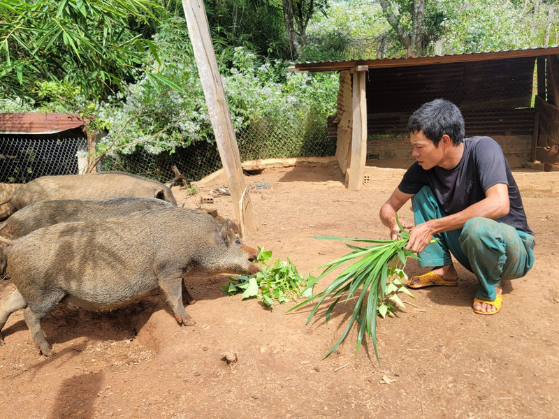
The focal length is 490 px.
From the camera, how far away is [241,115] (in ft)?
38.3

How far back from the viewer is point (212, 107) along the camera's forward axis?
5.43 m

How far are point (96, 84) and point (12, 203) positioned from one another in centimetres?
253

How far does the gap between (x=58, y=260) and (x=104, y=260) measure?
321 millimetres

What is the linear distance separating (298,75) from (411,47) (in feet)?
19.1

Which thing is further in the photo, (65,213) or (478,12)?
(478,12)

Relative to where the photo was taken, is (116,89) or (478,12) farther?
(478,12)

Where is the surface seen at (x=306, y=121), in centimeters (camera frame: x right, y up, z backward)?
(66, 217, -1207)

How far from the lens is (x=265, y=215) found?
7491mm

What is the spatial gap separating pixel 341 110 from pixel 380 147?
1.74m

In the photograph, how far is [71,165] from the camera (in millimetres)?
10310

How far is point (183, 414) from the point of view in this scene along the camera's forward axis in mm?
2761

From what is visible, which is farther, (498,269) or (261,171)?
(261,171)

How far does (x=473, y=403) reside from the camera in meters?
2.58

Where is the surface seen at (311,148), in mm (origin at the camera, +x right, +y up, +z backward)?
(793, 1528, -12185)

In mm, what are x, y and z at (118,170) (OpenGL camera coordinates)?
(-3788, 928, -11439)

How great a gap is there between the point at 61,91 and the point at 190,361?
7.04 metres

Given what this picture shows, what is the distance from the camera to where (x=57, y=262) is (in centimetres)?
359

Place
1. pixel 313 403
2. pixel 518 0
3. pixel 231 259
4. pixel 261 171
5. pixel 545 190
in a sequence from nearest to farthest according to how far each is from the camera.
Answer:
pixel 313 403 < pixel 231 259 < pixel 545 190 < pixel 261 171 < pixel 518 0

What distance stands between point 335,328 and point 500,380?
3.48 ft

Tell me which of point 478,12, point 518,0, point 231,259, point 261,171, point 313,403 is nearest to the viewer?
point 313,403

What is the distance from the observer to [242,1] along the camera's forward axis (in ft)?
51.6

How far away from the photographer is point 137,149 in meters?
11.2
